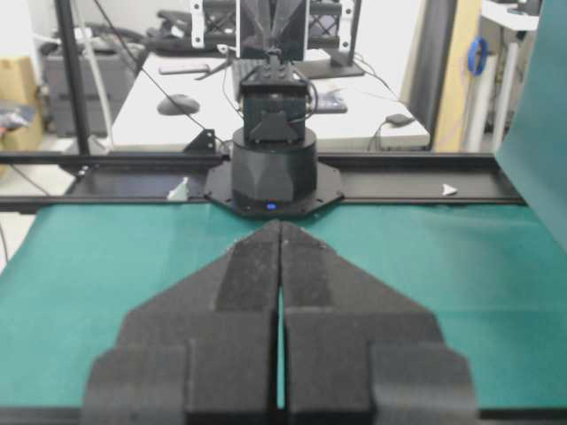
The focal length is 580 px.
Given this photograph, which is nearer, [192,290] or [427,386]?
[427,386]

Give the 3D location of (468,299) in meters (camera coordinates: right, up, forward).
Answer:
(0.206, -0.086, 0.630)

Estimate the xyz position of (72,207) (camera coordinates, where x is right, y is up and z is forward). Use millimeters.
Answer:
(-293, 19, 812)

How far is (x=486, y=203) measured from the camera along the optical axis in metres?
0.829

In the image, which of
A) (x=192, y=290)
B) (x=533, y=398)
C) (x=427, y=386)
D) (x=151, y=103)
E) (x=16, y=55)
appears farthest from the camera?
(x=16, y=55)

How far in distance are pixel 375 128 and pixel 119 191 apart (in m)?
0.514

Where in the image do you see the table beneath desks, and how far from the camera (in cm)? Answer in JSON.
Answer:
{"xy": [214, 99], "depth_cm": 126.0}

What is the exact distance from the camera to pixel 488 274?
2.205ft

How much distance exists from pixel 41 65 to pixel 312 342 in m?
3.535

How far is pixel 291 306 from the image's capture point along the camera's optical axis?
10.3 centimetres

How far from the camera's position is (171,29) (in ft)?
5.633

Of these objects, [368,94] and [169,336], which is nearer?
[169,336]

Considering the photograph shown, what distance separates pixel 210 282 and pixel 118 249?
63.6 centimetres

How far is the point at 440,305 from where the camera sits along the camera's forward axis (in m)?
0.620

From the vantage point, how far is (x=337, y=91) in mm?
1319

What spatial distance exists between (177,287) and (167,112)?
1116 millimetres

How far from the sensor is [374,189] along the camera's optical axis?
0.871 m

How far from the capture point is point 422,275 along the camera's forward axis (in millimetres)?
669
